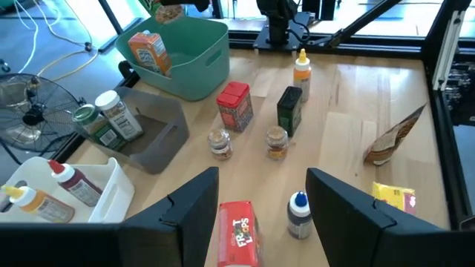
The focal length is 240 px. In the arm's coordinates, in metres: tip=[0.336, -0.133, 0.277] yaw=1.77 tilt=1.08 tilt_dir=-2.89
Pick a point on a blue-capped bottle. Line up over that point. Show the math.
Blue-capped bottle: at (298, 215)
Going straight down, the gripper lands: below the picture
Offset right in the picture ≈ 0.041 m
Offset up in the picture ≈ 0.064 m
Picture right, in the arm's axes = (cos(yaw), sin(yaw)) = (cos(1.77), sin(1.77)) = (-0.198, 0.980)
Picture up, in the arm's axes = (-sin(yaw), cos(yaw)) = (-0.980, -0.198)
Move = offset right · picture right + offset up · picture up = 0.041 · (-0.198, 0.980) + 0.064 · (-0.980, -0.198) = (-0.071, 0.028) m
New position = tip + move = (0.336, -0.133) + (-0.071, 0.028) = (0.265, -0.105) m
Distance to move = √((-0.071)² + 0.028²) = 0.076 m
Lined up already (within 0.02 m)? 0.076 ≥ 0.02, so no
